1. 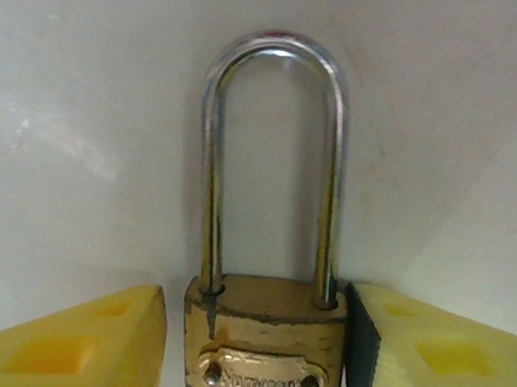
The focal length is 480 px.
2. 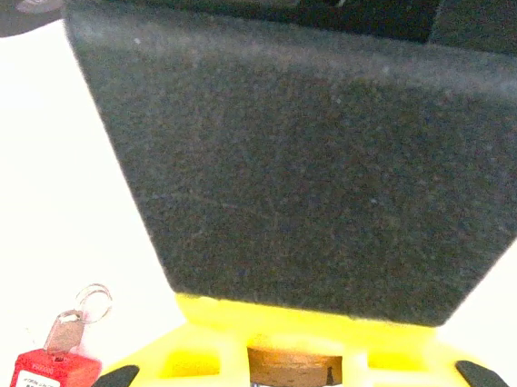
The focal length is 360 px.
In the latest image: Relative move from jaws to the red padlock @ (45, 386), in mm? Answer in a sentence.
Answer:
The hand-frame displacement from the fingertips to the red padlock @ (45, 386) is 132 millimeters left, 102 millimeters down and 54 millimeters forward.
